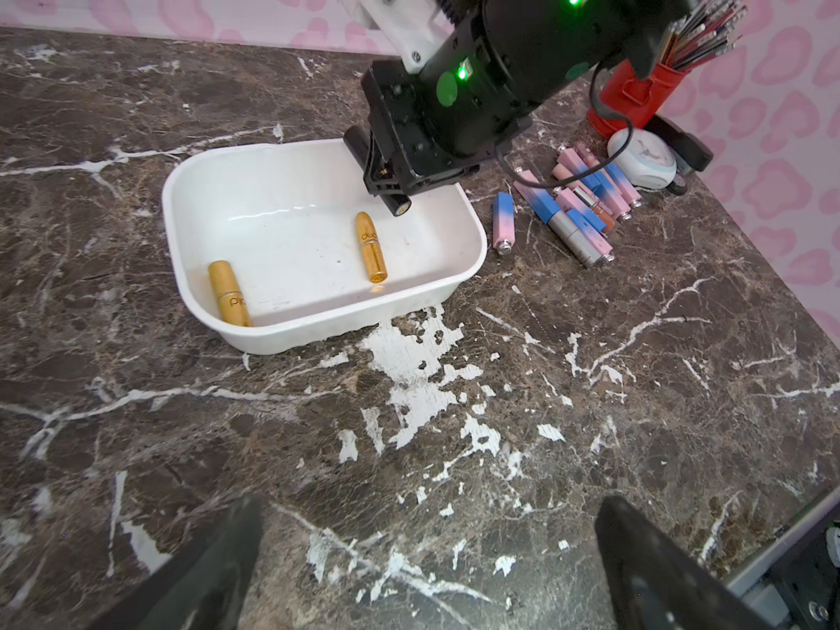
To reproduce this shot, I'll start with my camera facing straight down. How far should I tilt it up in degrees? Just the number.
32
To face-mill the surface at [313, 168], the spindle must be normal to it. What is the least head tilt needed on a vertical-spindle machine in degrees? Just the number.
84
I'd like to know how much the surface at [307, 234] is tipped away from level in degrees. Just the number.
1
